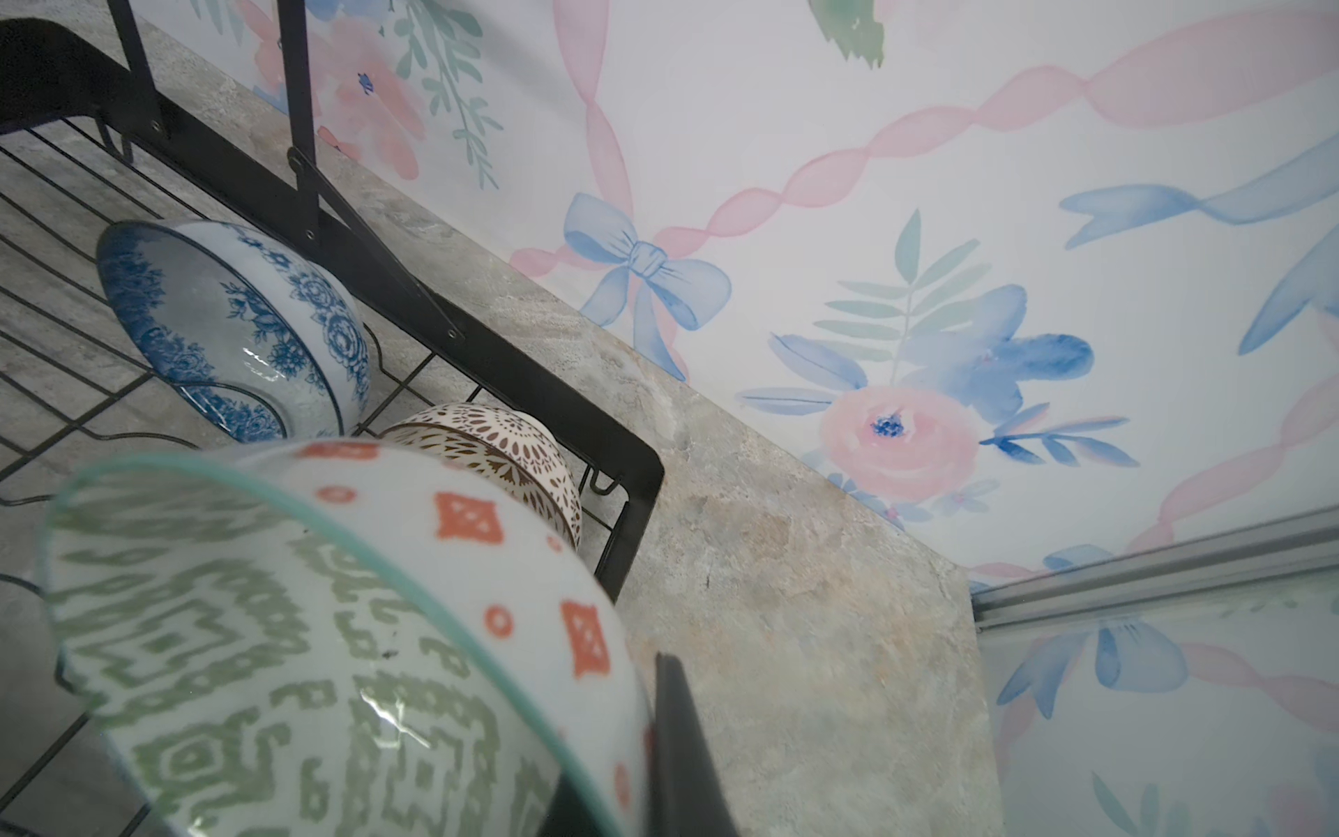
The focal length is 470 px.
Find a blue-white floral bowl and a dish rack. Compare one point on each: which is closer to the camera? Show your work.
Blue-white floral bowl: at (239, 318), depth ~ 24.9 cm
Dish rack: at (104, 152), depth ~ 29.1 cm
Comparison: 24.9 < 29.1
Closer: blue-white floral bowl
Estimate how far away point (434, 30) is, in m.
0.313
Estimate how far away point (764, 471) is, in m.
0.435
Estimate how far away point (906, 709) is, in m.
0.385
